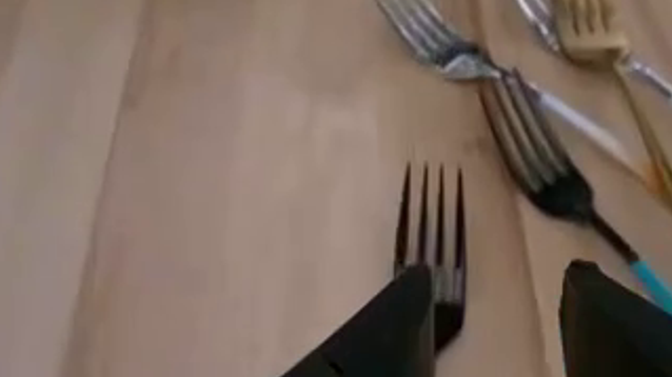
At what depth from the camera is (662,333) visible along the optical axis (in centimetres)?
7.6

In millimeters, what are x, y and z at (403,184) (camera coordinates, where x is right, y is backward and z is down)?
(24, -233, -1)

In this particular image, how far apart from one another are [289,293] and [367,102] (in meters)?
0.080

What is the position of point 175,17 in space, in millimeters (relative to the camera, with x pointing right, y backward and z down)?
(-63, -286, -69)

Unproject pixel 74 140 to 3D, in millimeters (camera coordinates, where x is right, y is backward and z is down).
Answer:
(-90, -254, -17)

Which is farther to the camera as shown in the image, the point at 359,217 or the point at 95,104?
the point at 95,104

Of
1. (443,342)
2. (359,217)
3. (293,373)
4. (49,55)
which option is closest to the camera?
(293,373)

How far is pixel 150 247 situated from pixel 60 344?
3.7 cm

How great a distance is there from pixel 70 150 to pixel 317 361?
0.663 feet

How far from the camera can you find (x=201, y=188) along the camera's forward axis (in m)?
0.239

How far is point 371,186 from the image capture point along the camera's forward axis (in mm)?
234

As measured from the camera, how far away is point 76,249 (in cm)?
22.9

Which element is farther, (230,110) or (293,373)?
(230,110)

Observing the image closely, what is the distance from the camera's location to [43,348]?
212mm

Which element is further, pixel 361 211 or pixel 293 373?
pixel 361 211

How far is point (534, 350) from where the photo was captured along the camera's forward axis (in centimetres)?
19.7

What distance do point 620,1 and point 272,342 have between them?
20.1 centimetres

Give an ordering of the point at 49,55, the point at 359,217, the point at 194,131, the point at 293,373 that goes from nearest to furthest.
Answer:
the point at 293,373
the point at 359,217
the point at 194,131
the point at 49,55

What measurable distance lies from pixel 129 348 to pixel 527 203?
0.131m

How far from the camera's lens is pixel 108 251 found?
22.8 centimetres

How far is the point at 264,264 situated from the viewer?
0.724 ft

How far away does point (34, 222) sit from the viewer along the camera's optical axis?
0.236 m
